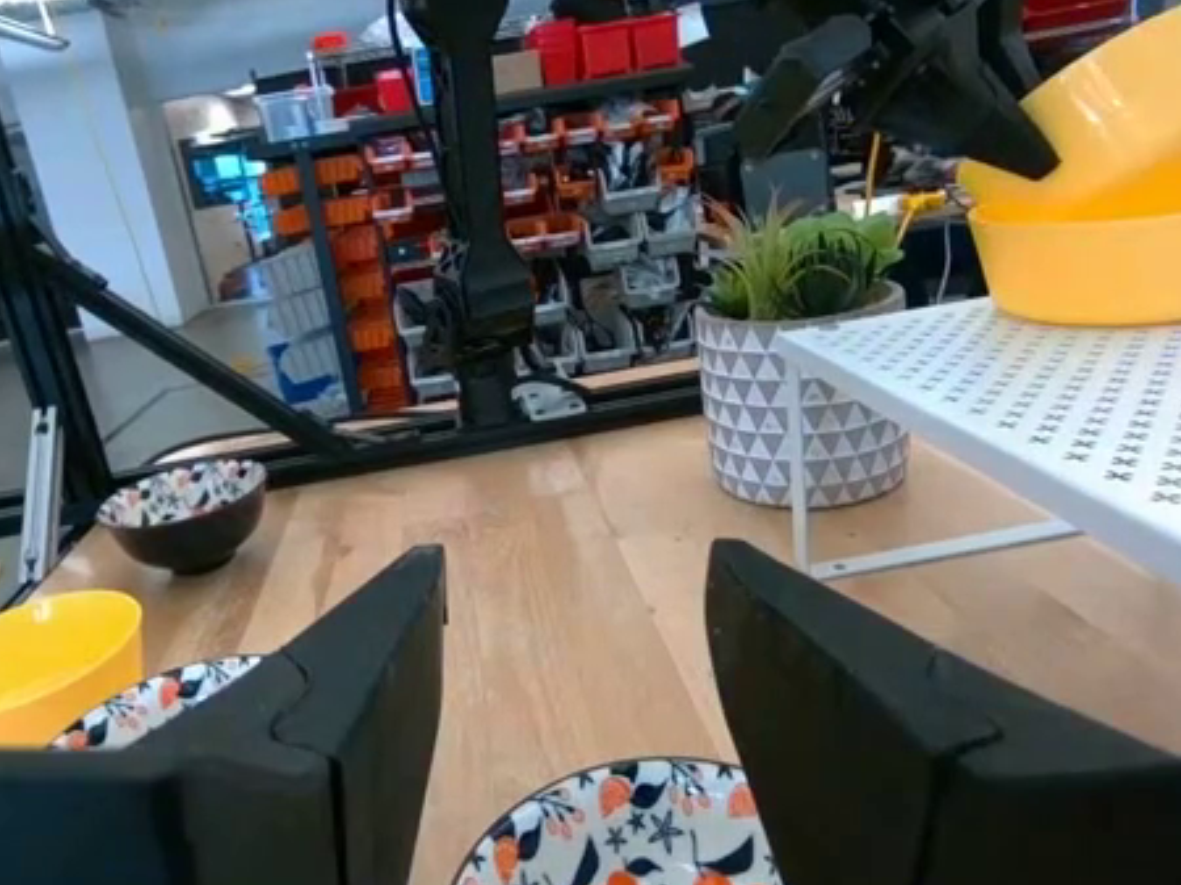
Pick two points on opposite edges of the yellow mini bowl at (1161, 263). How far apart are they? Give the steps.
Physical span ≈ 5.3 cm
Opposite edges: (1137, 197), (1152, 322)
Span in the image = √((1152 − 1137)² + (322 − 197)²) = 126 px
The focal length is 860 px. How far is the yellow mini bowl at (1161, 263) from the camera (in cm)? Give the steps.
Depth = focal length × physical span ÷ span in the image = 860 × 5.3 ÷ 126 = 36.2 cm
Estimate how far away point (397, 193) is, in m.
2.57
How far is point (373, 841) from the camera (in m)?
0.07
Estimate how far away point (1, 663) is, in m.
0.45
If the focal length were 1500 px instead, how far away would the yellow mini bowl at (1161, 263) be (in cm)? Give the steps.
Depth = focal length × physical span ÷ span in the image = 1500 × 5.3 ÷ 126 = 63.1 cm
